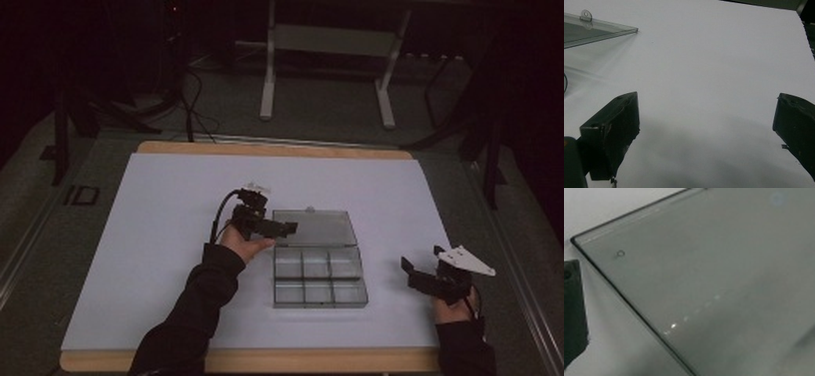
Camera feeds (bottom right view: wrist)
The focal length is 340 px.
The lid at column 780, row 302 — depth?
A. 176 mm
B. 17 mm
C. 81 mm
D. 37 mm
A. 176 mm
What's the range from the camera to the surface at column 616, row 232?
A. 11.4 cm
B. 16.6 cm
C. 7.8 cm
B. 16.6 cm
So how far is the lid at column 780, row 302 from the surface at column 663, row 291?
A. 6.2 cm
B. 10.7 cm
A. 6.2 cm
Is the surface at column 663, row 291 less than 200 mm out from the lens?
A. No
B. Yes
B. Yes
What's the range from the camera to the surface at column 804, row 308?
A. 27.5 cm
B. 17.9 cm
B. 17.9 cm
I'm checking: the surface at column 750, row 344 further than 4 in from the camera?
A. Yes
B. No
A. Yes
